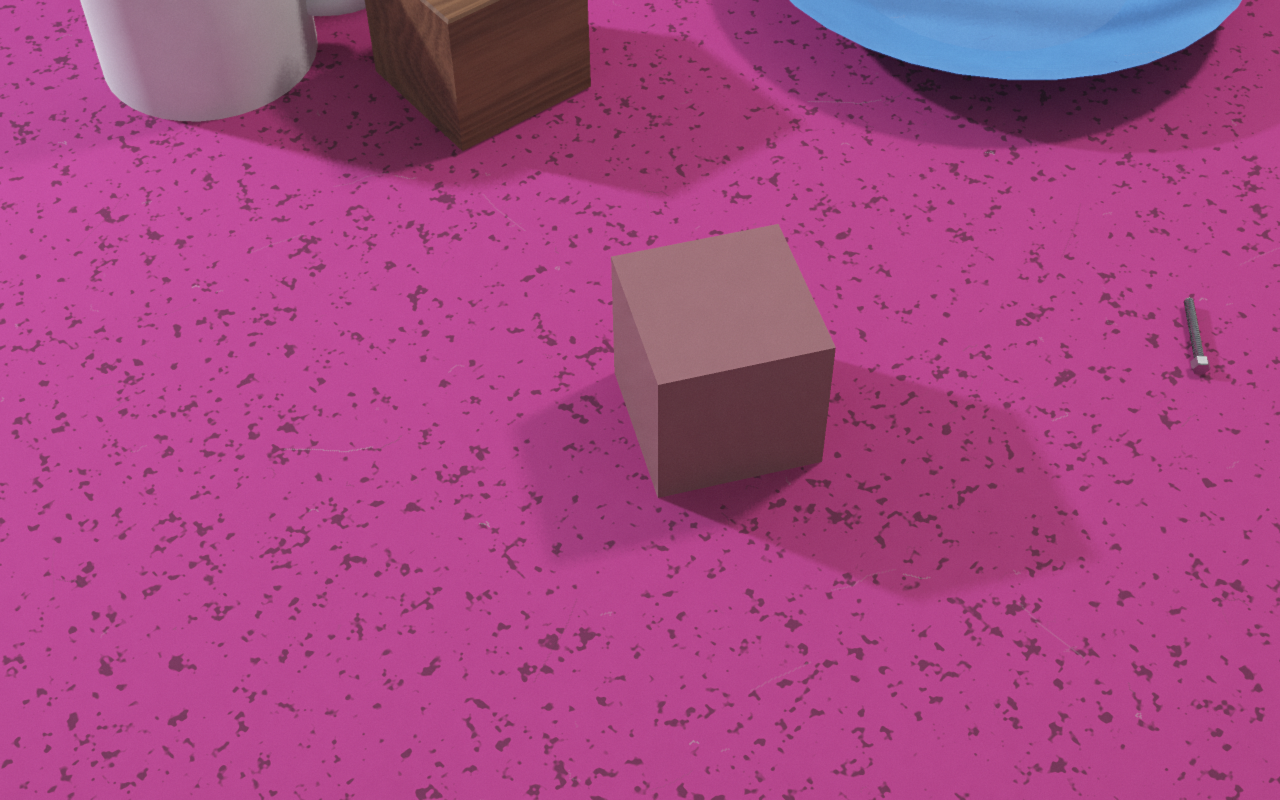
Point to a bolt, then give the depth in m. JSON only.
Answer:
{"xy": [1195, 337], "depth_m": 0.492}

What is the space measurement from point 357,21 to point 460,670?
269mm

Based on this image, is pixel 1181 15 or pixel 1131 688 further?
pixel 1181 15

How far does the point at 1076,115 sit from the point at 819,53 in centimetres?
8.9

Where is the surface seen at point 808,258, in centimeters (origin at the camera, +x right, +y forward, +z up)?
(5.2, 51.9, 4.3)

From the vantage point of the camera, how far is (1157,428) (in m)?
0.475

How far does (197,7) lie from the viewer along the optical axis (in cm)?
52.9

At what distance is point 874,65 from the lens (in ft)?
1.899

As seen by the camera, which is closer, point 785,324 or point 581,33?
point 785,324

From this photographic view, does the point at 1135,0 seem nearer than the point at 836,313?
No

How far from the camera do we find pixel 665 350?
0.432 m

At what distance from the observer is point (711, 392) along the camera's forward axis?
432 mm

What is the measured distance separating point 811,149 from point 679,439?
149 millimetres

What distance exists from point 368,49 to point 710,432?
0.223 metres

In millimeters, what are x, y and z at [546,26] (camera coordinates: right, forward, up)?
(-30, 540, 119)

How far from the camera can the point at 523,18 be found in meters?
0.531

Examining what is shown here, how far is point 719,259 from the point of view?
453mm

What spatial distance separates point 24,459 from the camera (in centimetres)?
47.1
